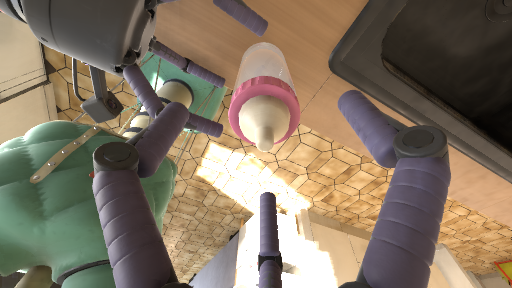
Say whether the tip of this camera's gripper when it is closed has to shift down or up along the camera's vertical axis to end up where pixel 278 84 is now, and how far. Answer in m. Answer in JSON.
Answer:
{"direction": "up", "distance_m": 0.043}

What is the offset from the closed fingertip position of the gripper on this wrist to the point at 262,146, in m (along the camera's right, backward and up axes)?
(-0.001, 0.002, -0.002)

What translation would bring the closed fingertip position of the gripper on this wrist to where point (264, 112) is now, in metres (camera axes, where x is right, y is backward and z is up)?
(0.001, -0.006, 0.022)

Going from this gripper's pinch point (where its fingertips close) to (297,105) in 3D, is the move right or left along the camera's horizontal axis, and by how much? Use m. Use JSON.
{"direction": "right", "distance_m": 0.026}

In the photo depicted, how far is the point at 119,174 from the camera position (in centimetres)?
6.6

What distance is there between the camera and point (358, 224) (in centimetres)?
224.5

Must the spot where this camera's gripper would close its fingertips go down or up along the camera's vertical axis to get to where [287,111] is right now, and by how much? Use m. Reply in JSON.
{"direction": "up", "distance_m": 0.024}

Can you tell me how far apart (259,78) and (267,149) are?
5.6cm

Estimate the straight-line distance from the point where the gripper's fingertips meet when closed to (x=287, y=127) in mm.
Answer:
28

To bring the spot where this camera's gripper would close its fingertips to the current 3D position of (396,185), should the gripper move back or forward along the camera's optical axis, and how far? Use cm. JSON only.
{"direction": "back", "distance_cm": 7.0}

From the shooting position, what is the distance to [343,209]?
81.07 inches

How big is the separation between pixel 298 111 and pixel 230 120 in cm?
5.5

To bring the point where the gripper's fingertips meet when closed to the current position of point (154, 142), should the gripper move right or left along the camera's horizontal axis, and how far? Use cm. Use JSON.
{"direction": "left", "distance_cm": 4.9}

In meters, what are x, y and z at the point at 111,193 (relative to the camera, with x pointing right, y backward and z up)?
(-0.046, -0.061, -0.016)

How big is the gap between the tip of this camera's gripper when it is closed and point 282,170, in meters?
1.599

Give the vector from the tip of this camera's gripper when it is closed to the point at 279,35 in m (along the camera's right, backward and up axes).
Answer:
(0.024, -0.109, 0.135)

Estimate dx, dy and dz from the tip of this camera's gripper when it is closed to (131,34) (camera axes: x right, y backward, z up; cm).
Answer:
(-9.9, -1.3, 8.2)

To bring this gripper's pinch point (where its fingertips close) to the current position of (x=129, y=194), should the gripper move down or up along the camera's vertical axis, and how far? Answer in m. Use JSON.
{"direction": "down", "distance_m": 0.017}

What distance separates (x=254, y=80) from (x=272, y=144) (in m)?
0.054

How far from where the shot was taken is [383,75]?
0.265 meters
